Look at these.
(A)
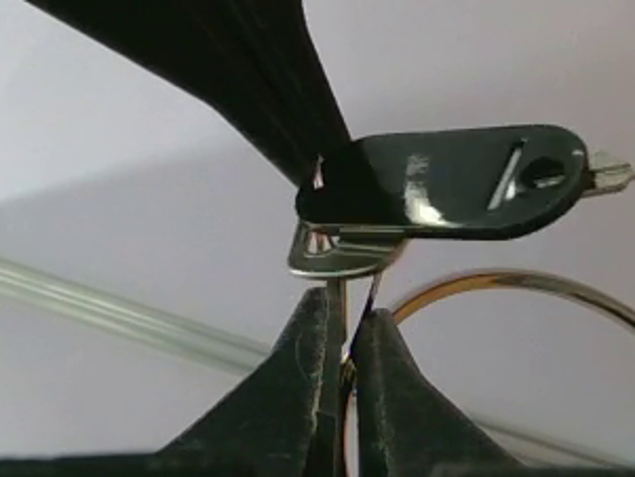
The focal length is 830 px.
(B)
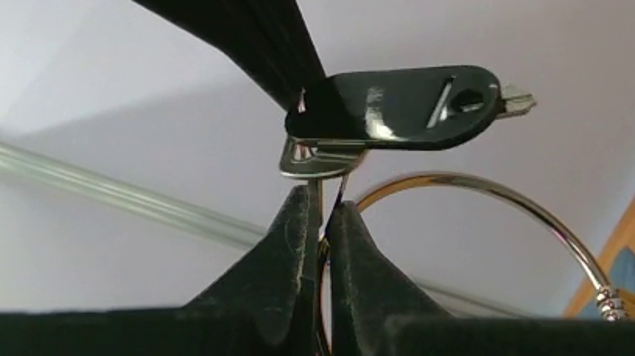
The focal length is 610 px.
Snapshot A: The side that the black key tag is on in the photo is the right.
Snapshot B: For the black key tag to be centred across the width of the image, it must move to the left.
